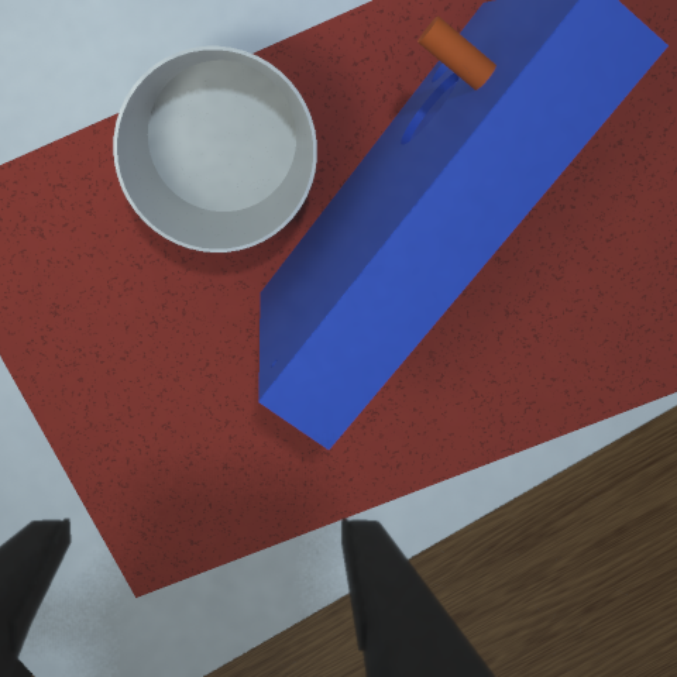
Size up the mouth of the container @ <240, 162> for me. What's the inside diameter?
0.097 meters

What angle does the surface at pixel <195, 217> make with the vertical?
5 degrees

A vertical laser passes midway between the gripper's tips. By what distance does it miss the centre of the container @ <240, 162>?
0.024 meters

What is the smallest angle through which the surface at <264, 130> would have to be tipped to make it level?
0 degrees

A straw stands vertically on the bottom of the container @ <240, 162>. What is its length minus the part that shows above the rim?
0.074 meters

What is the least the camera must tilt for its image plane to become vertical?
71 degrees

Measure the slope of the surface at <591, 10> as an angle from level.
0 degrees

